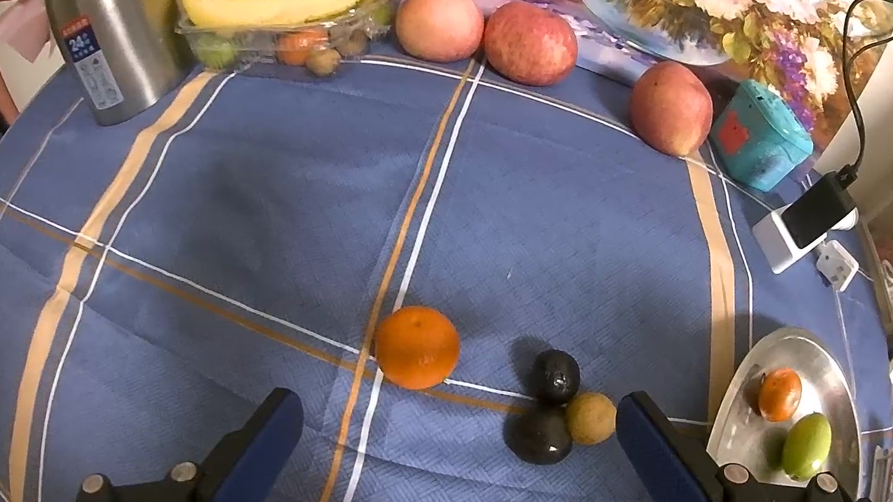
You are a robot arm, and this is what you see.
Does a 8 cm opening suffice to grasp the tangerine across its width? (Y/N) Y
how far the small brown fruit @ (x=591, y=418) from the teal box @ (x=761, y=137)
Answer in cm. 29.6 cm
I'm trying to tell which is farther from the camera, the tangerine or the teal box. the teal box
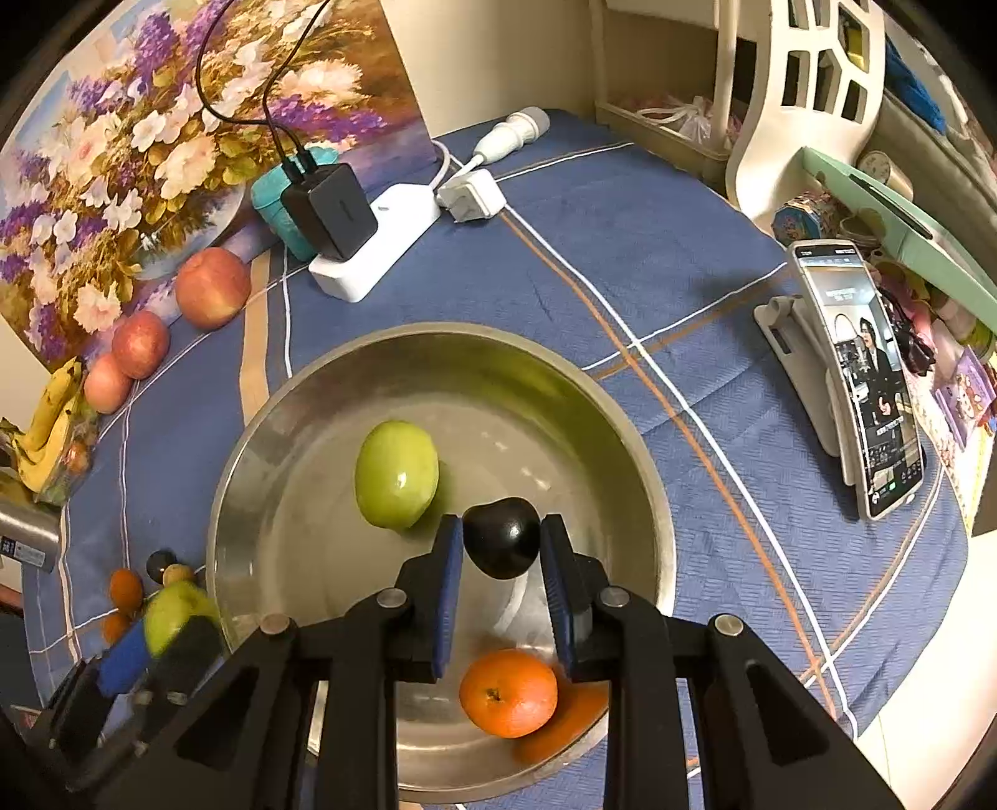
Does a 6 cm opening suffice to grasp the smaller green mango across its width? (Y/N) Y
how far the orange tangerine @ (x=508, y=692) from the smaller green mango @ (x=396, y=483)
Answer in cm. 9.8 cm
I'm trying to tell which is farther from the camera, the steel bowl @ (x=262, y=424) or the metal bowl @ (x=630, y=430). the steel bowl
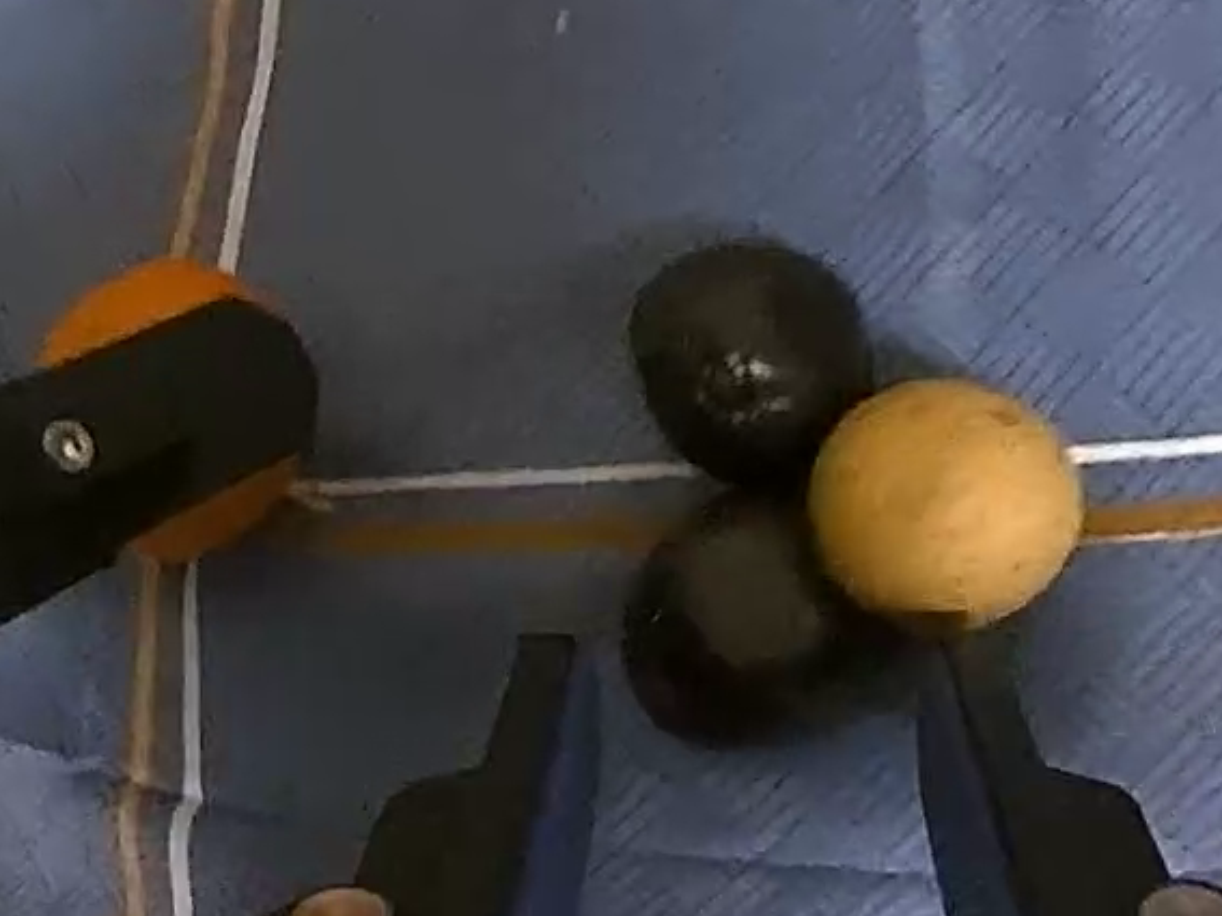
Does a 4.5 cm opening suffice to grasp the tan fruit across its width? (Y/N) Y
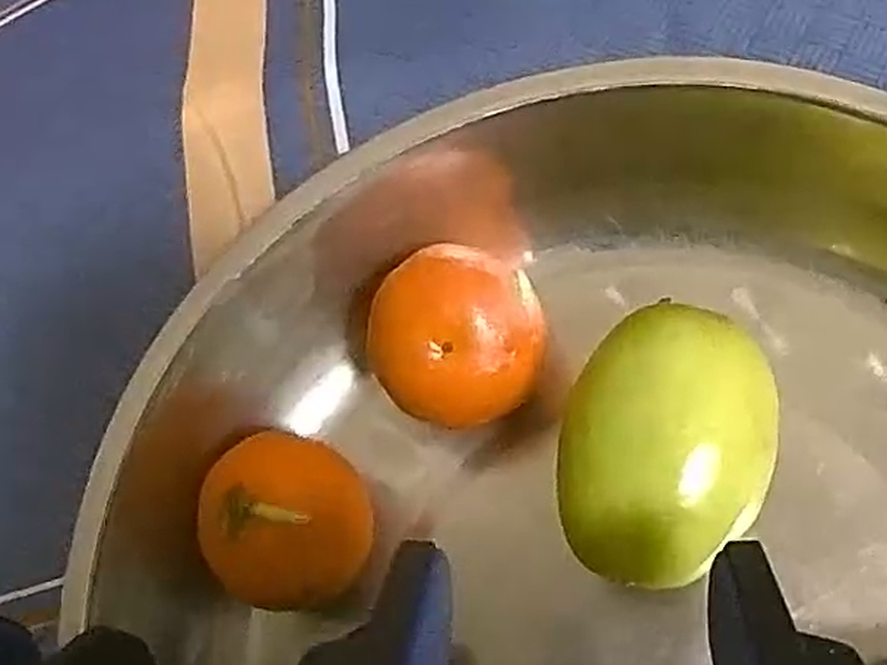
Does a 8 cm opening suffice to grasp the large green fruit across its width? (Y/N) Y
